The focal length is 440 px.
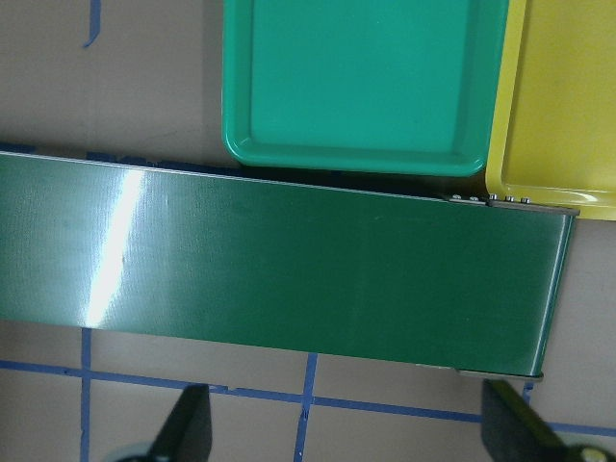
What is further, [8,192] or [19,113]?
[19,113]

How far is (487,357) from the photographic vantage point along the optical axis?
405 mm

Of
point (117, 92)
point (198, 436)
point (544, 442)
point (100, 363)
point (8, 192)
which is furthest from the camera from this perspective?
point (100, 363)

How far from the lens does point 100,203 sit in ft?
1.26

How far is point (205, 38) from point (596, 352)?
51.8cm

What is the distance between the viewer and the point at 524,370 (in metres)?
0.41

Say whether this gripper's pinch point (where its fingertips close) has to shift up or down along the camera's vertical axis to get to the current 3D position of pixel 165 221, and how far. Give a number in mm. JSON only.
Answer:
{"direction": "up", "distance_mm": 66}

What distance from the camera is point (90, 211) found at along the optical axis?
0.39 meters

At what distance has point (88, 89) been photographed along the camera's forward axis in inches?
16.99

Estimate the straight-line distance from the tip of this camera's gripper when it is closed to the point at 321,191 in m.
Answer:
0.24

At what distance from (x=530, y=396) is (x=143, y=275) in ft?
1.40

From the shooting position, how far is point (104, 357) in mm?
487

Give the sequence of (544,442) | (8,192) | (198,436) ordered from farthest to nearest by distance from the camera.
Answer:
1. (8,192)
2. (198,436)
3. (544,442)

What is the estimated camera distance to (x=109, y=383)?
0.49m

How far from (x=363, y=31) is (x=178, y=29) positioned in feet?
0.57

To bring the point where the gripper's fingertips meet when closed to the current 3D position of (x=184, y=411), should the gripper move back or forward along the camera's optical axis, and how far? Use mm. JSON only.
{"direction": "back", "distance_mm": 35}

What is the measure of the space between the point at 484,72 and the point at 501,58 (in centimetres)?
2.0

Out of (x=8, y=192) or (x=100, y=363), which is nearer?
(x=8, y=192)

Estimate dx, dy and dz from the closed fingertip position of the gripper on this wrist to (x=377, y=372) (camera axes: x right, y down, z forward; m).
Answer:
(0.059, 0.098, 0.326)

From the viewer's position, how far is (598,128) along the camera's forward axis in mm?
430

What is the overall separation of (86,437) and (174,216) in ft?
1.03

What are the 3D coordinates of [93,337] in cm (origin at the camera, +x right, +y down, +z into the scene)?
(-23.9, 11.9, 48.2)

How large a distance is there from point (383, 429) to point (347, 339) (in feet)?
0.54

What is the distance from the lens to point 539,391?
489 mm

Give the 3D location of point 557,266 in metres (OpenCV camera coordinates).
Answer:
(0.213, 0.033, 0.388)

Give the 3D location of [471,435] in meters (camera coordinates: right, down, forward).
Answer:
(0.177, 0.233, 0.499)
